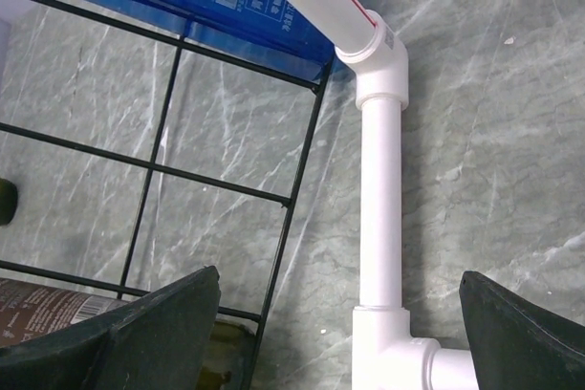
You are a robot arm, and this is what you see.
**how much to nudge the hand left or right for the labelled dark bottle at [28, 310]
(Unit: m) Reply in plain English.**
0.183 metres to the left to line up with the labelled dark bottle at [28, 310].

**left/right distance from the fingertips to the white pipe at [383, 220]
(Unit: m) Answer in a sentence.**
I'd say 0.023 metres to the right.

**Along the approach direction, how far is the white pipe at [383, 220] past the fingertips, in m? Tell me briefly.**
Roughly 0.079 metres.

